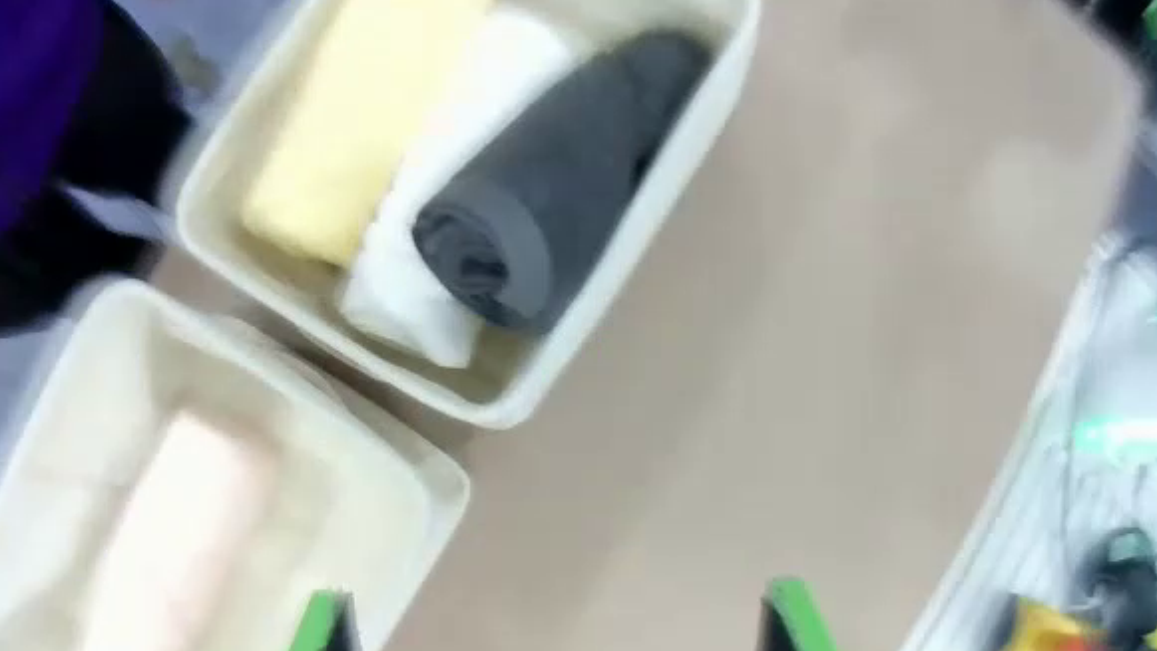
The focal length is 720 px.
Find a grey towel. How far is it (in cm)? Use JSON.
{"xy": [516, 231], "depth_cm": 30.9}
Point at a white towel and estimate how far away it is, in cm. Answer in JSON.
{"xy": [397, 301], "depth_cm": 38.0}
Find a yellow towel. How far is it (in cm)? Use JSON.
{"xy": [387, 52], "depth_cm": 38.9}
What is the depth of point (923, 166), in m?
0.470
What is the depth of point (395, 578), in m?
0.445
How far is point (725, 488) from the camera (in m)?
0.459
